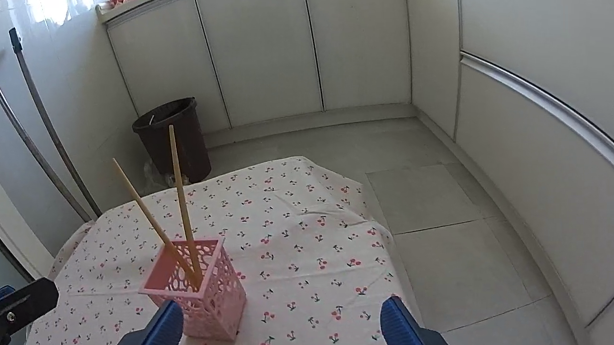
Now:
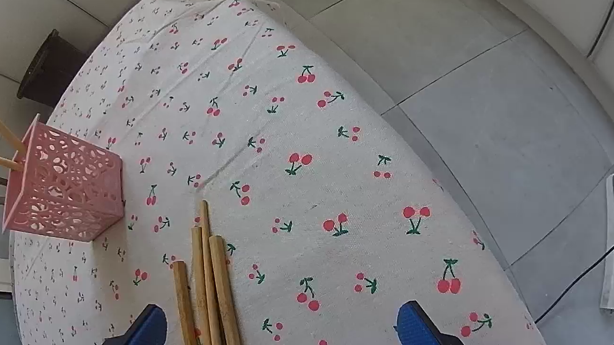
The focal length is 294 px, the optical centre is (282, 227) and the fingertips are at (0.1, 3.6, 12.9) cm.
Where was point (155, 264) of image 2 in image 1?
out of view
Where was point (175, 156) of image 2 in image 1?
[297, 329]
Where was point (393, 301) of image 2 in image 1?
out of view
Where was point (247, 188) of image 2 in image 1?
out of view
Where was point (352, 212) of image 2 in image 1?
out of view
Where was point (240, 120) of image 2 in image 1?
[353, 333]
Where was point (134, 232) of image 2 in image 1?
out of view
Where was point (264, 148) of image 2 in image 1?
out of view
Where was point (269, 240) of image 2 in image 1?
out of view
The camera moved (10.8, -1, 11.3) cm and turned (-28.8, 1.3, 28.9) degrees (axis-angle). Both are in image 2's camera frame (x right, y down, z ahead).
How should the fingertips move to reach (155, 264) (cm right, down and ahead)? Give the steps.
In image 1: out of view, so can't triangulate
Depth ~ 20.9 cm
Right of the camera ~ -9.7 cm
Down from the camera ~ 2.8 cm
Offset = (right, down, depth) - fingertips = (-9.7, 2.8, 20.9) - (0.1, 3.6, 12.9) = (-9.8, -0.8, 8.0) cm
Is that point where the fingertips would close? no
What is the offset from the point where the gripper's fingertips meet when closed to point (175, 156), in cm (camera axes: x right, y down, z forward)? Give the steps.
In image 1: (297, 329)
Lens distortion: too large to triangulate
Depth ~ 21.8 cm
Right of the camera ~ -8.5 cm
Down from the camera ~ -5.6 cm
Offset = (right, down, depth) - fingertips = (-8.5, -5.6, 21.8) - (0.1, 3.6, 12.9) = (-8.6, -9.2, 8.9) cm
Is that point where the fingertips would close? no
